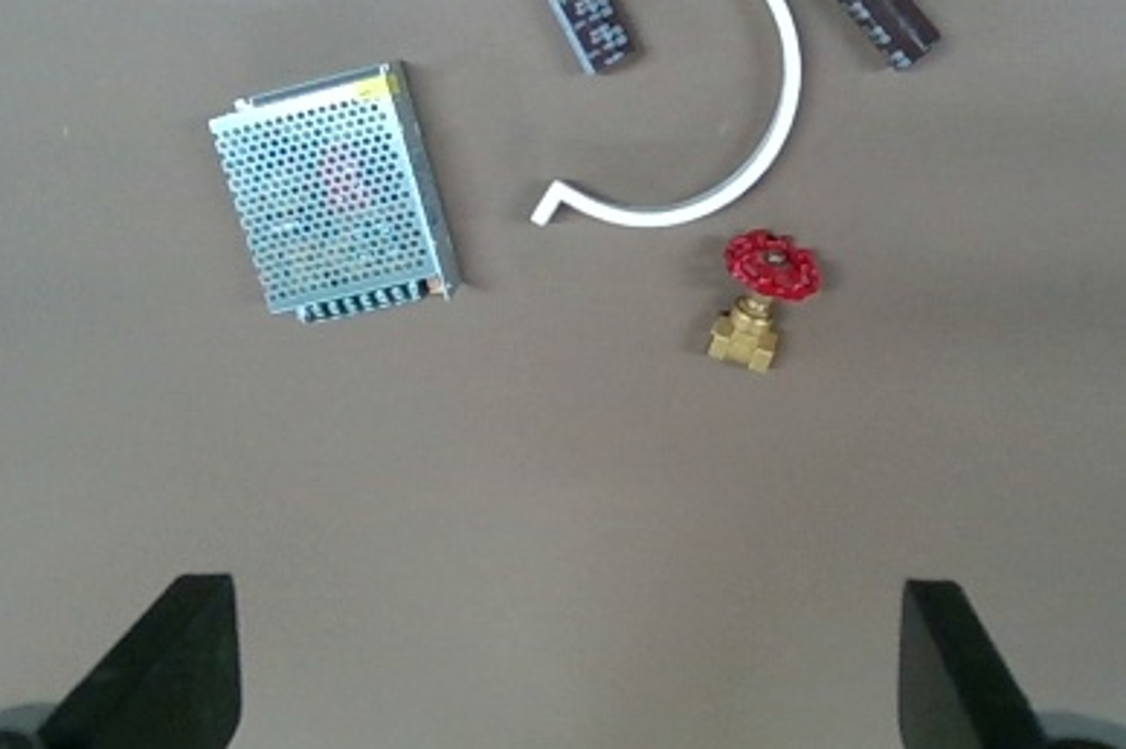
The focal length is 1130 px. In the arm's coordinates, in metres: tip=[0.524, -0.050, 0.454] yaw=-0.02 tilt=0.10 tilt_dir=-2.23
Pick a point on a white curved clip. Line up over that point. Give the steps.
White curved clip: at (692, 210)
Where the gripper would land: (670, 189)
Error right in the image ≈ 0.012 m
Error up in the image ≈ -0.009 m
Image right, in the arm's axes = (cos(yaw), sin(yaw)) = (cos(-0.02), sin(-0.02)) = (1.000, -0.020)
Image up, in the arm's axes = (-sin(yaw), cos(yaw)) = (0.020, 1.000)
Move = error right * image right + error up * image up = 0.012 * (1.000, -0.020) + (-0.009) * (0.020, 1.000) = (0.012, -0.009) m
Target = tip + move = (0.524, -0.050) + (0.012, -0.009) = (0.536, -0.059) m
Distance to move = sqrt(0.012^2 + (-0.009)^2) = 0.015 m
Lined up to begin with (within 0.02 m)? 0.015 < 0.02, so yes
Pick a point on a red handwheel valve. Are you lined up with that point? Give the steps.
Red handwheel valve: at (767, 262)
Where the gripper would land: (670, 189)
Error right in the image ≈ 0.052 m
Error up in the image ≈ -0.035 m
Image right, in the arm's axes = (cos(yaw), sin(yaw)) = (cos(-0.02), sin(-0.02)) = (1.000, -0.020)
Image up, in the arm's axes = (-sin(yaw), cos(yaw)) = (0.020, 1.000)
Move = error right * image right + error up * image up = 0.052 * (1.000, -0.020) + (-0.035) * (0.020, 1.000) = (0.051, -0.036) m
Target = tip + move = (0.524, -0.050) + (0.051, -0.036) = (0.575, -0.086) m
Distance to move = sqrt(0.051^2 + (-0.036)^2) = 0.062 m
Lined up (within 0.02 m)? 0.062 >= 0.02, so no
